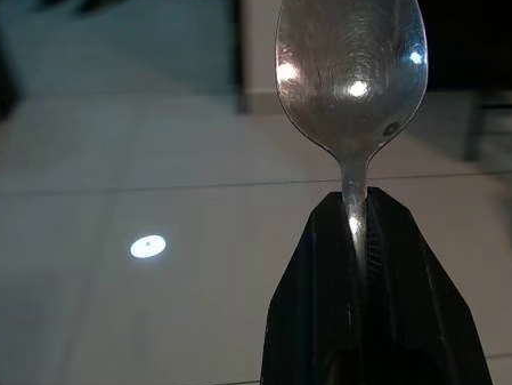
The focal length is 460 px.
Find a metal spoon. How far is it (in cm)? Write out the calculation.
Location: (351, 37)
Edge pixels: (278, 96), (423, 96)
Apparent size = 423 − 278 = 145 px
Actual size ≈ 3.7 cm
Distance = focal length × actual size ÷ apparent size = 460 × 3.7 ÷ 145 = 11.7 cm
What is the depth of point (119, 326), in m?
0.89
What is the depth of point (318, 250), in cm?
7.9
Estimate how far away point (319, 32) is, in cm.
11.8
